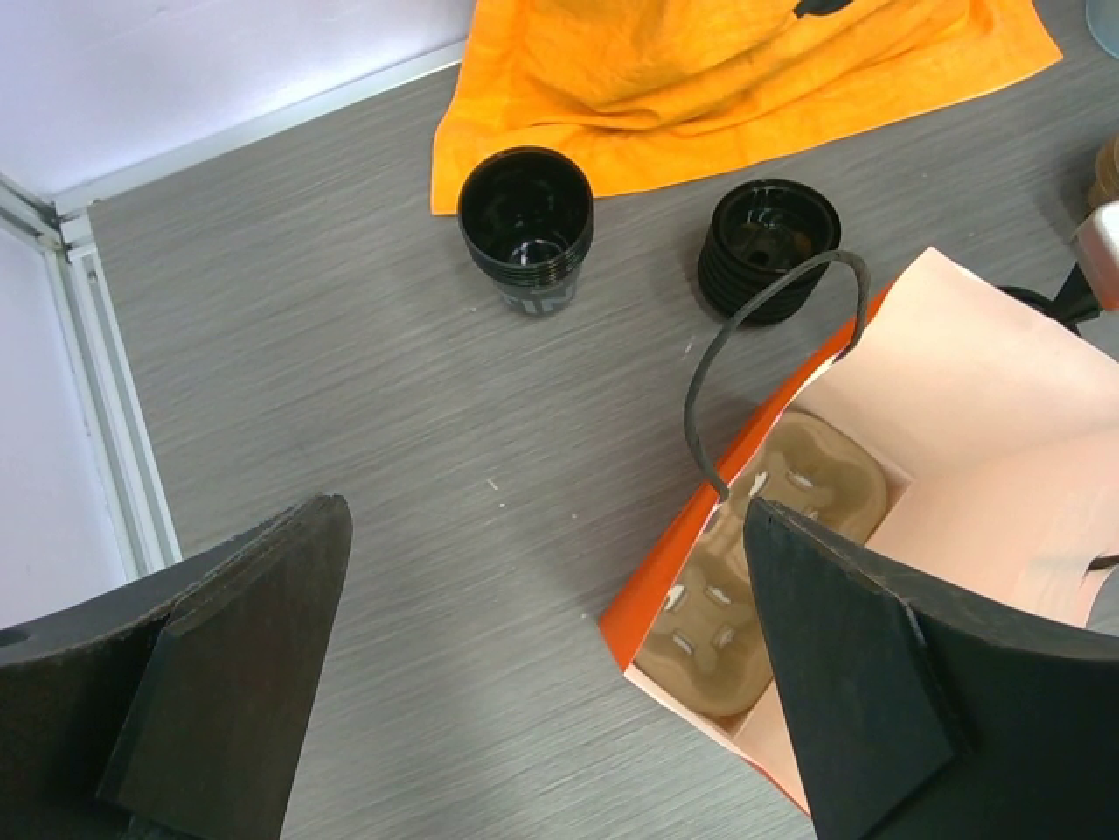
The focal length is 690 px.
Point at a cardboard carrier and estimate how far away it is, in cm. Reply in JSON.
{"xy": [953, 445], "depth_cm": 37.0}
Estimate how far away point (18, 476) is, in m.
0.491
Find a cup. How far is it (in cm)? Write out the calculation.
Position in the image: (527, 209)
Opposite edges: (525, 147), (525, 312)
Span in pixels = 312 - 147 = 165 px
True span ≈ 11.6 cm
Distance = focal length × true span / span in pixels = 690 × 11.6 / 165 = 48.5 cm
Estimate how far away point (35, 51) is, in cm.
50.0
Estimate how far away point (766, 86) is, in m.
0.563
